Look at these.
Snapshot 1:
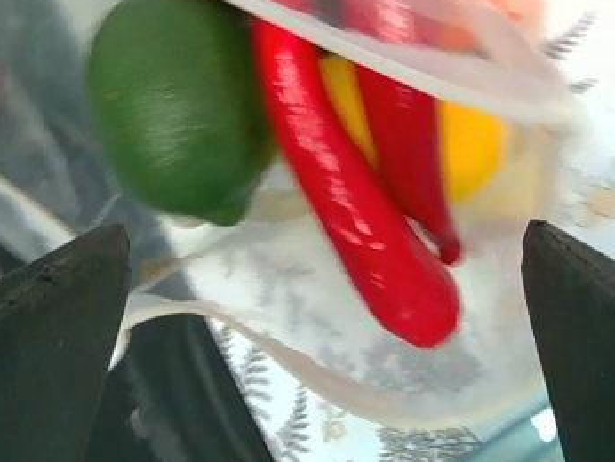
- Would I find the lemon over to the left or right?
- right
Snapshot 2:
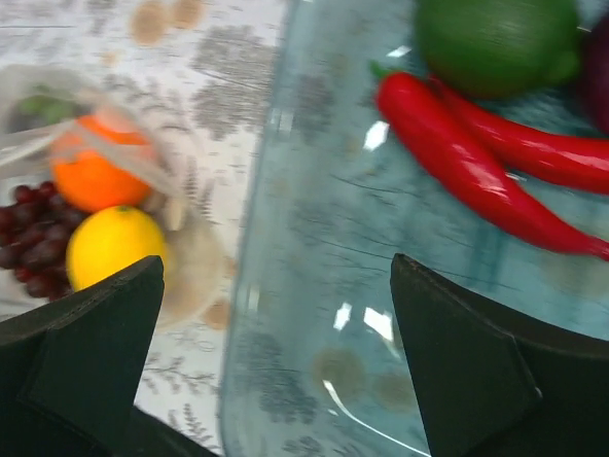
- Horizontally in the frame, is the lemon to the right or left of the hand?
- left
